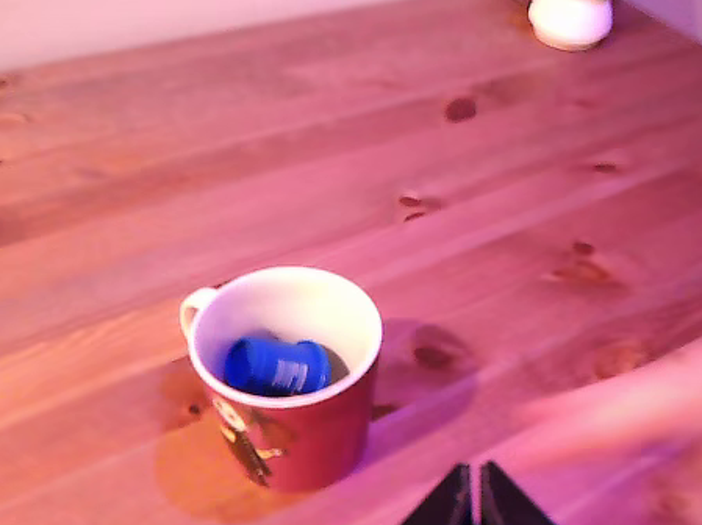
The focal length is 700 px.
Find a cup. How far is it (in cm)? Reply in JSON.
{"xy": [300, 441], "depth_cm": 30.5}
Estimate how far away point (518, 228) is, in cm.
50.1
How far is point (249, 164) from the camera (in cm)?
52.6
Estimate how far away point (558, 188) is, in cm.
54.0
